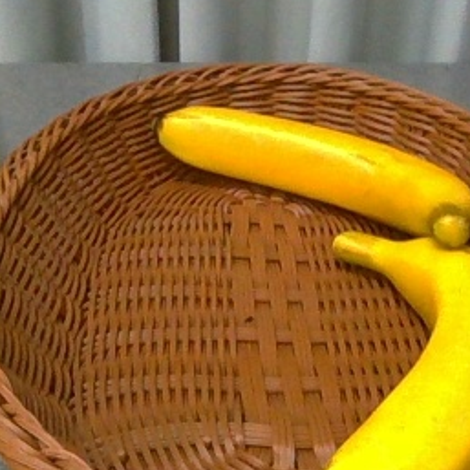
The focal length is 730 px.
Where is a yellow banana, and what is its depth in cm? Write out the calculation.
Pixel: (359, 174)
Edges: (309, 196), (330, 130)
Apparent size = √((330 - 309)² + (196 - 130)²) = 69 px
True size ≈ 3.7 cm
Distance = focal length × true size / apparent size = 730 × 3.7 / 69 = 39.1 cm
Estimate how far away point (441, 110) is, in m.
0.393
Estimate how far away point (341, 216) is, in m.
0.396
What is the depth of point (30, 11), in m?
0.651
